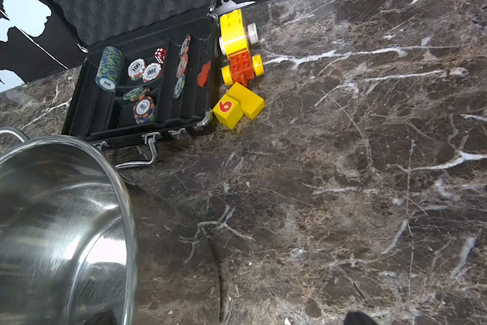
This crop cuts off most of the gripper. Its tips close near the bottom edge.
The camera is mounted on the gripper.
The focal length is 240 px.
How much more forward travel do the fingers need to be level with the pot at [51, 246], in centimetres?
Around 17.5 cm forward.

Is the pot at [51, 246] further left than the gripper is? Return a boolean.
True

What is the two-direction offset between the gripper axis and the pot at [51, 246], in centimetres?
Go 22.8 cm left and 11.2 cm down.

